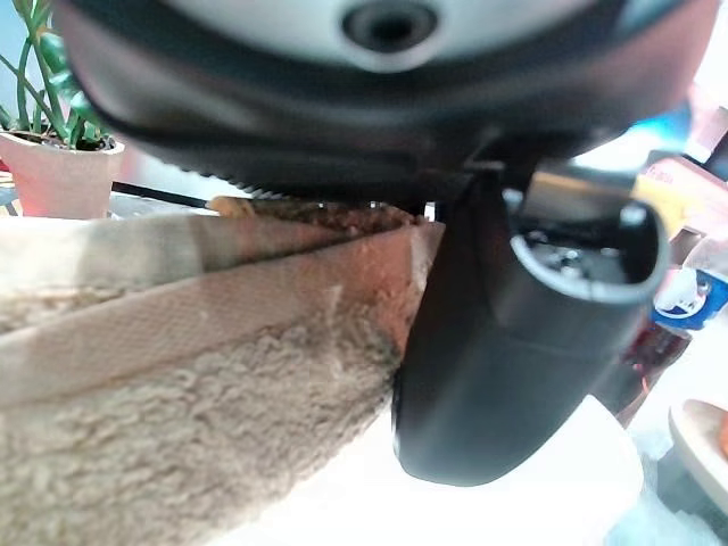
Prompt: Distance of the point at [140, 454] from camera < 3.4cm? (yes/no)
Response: No.

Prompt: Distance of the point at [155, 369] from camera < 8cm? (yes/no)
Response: Yes.

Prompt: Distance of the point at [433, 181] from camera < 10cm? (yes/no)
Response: Yes.

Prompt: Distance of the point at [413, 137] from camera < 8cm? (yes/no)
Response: Yes.

